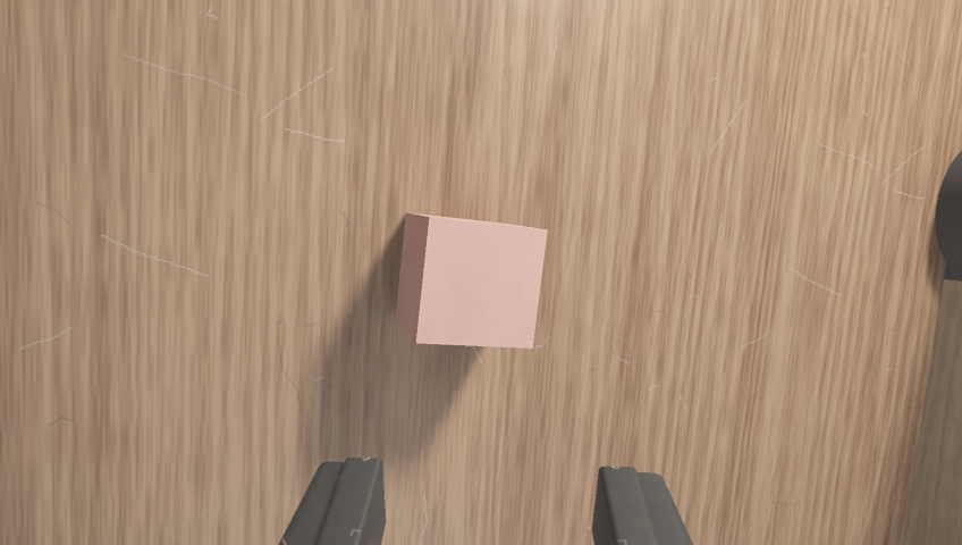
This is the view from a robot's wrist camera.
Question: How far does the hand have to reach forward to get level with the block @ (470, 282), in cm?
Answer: Approx. 12.1 centimetres.

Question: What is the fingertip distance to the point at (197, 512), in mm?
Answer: Approx. 194 millimetres.

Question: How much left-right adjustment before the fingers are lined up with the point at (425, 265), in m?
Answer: Left by 0.025 metres.

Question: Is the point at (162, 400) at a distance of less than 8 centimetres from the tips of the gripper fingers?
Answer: No.

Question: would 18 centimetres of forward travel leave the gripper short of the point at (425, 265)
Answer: No.

